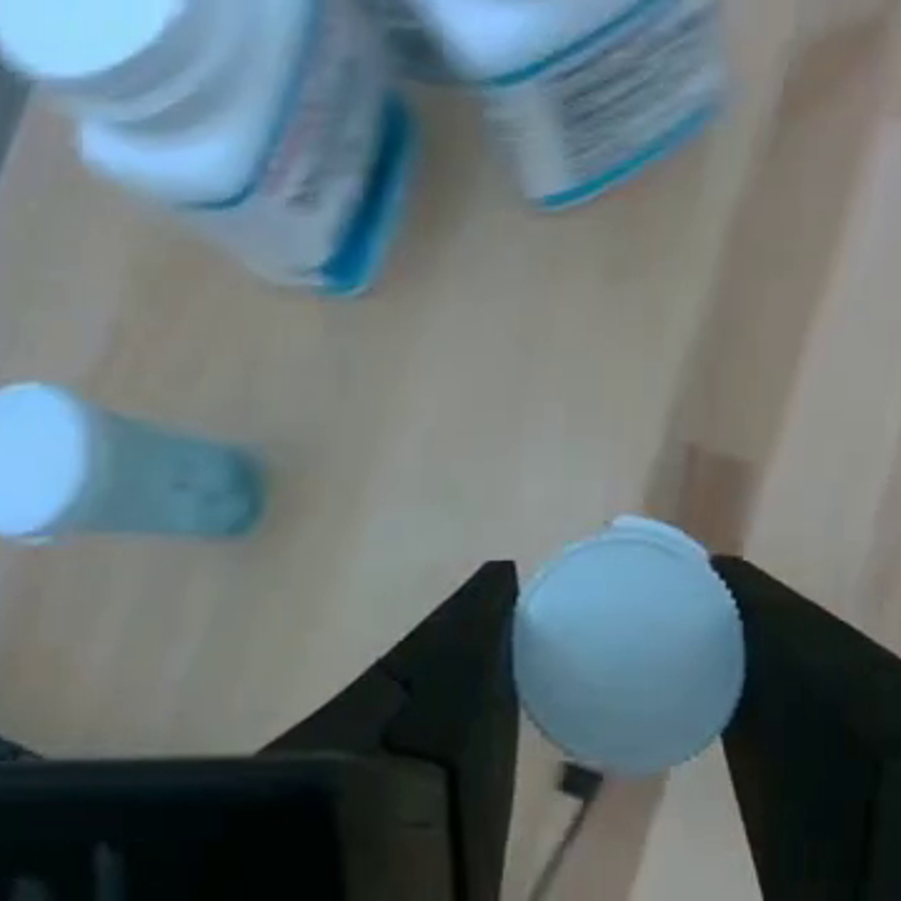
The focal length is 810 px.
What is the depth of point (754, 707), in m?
0.09
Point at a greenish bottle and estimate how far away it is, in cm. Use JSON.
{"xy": [106, 471], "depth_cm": 14.2}
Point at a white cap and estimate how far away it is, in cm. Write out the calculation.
Location: (554, 674)
Endpoints: (568, 544), (687, 759)
Size in the image = √((687 - 568)² + (759 - 544)²) = 246 px
True size ≈ 2.5 cm
Distance = focal length · true size / size in the image = 810 · 2.5 / 246 = 8.2 cm
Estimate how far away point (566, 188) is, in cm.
17.5
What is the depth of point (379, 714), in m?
0.07
